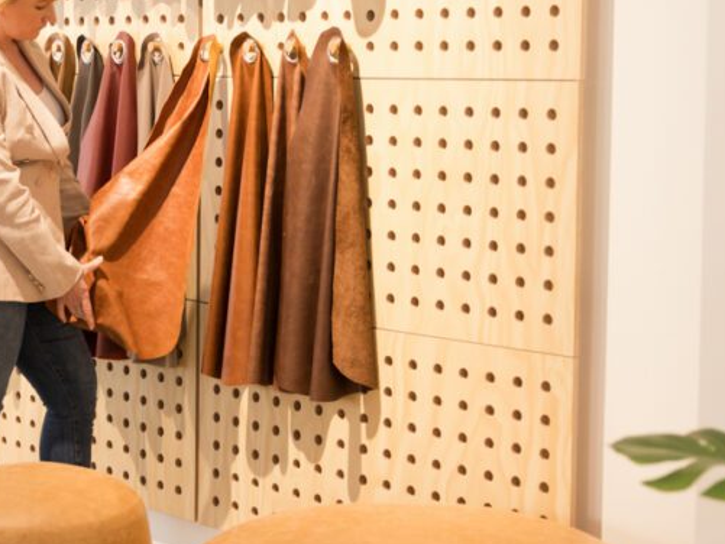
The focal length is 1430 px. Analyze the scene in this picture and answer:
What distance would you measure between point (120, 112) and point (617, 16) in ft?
4.77

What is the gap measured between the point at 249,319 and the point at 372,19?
799mm

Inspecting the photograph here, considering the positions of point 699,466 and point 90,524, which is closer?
point 699,466

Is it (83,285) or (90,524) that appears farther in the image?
(83,285)

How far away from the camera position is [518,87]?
315 cm

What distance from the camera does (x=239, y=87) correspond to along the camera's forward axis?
11.8 ft

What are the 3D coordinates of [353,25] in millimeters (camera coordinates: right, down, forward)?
(-21, -593, 3437)

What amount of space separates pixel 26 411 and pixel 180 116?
1227 mm

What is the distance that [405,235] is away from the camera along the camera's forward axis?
11.1 ft

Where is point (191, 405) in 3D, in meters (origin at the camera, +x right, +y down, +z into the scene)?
(-0.46, 0.36, 3.89)

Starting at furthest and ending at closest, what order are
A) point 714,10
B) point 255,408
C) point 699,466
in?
point 255,408, point 714,10, point 699,466

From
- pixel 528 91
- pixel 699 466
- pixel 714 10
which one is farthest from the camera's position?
pixel 528 91

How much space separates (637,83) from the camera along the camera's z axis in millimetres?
2992

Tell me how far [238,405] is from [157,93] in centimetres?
87

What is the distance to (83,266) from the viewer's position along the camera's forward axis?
139 inches

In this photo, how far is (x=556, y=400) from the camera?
314 centimetres

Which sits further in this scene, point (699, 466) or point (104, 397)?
point (104, 397)

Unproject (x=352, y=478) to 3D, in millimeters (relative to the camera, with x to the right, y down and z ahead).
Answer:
(-26, 506, 3537)

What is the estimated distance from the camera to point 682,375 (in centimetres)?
296

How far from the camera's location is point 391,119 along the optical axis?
3.39 m

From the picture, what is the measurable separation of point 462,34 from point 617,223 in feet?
1.86

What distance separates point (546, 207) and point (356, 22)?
69 centimetres

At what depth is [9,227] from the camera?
3.33 metres
